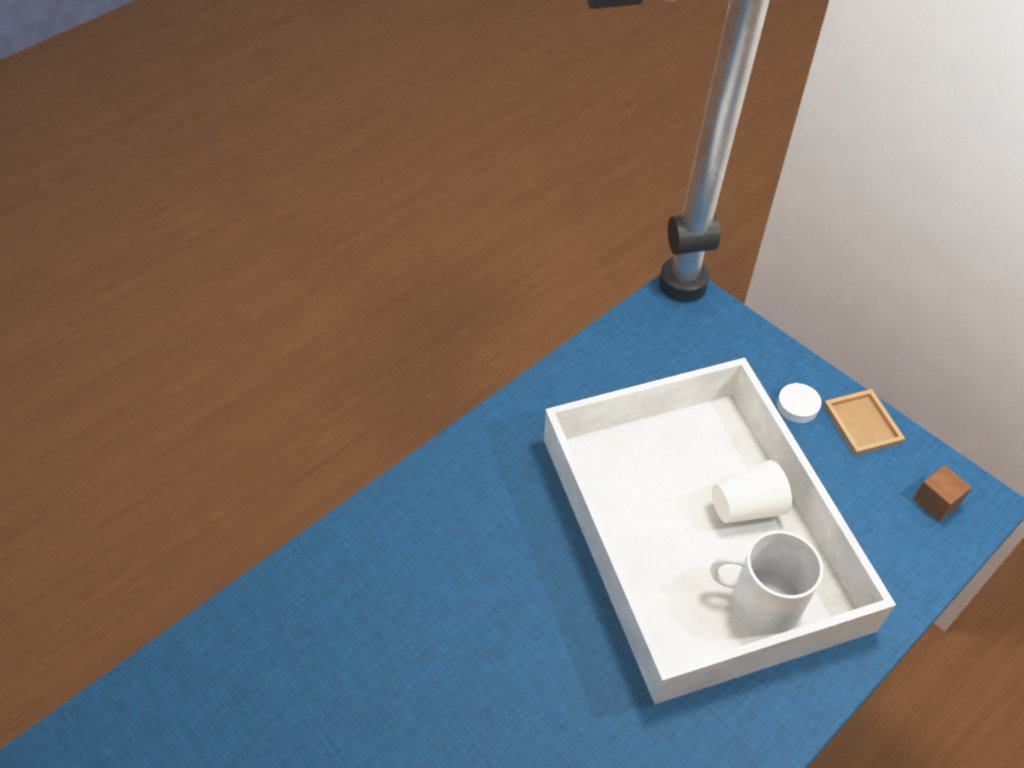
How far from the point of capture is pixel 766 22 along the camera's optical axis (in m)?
3.53

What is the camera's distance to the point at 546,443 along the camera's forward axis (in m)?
1.39

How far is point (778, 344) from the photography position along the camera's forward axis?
1.52 meters

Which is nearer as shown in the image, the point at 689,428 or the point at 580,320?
the point at 689,428

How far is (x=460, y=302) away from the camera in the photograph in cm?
267.4

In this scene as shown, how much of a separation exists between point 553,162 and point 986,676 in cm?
184.3

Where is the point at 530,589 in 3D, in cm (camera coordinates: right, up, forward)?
(2.4, -26.3, 126.0)

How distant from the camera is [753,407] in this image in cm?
139.4

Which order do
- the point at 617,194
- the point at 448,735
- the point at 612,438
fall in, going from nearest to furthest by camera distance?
the point at 448,735 < the point at 612,438 < the point at 617,194

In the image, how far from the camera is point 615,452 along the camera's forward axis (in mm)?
1389

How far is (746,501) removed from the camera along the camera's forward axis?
1.27m

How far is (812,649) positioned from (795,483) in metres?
0.23

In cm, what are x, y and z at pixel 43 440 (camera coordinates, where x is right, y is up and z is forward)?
(-113.3, -13.7, 238.3)

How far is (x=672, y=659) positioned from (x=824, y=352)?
0.91 m

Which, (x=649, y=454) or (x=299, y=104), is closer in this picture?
(x=649, y=454)

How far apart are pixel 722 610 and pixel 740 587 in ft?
0.17

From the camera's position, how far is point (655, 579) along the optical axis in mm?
1267
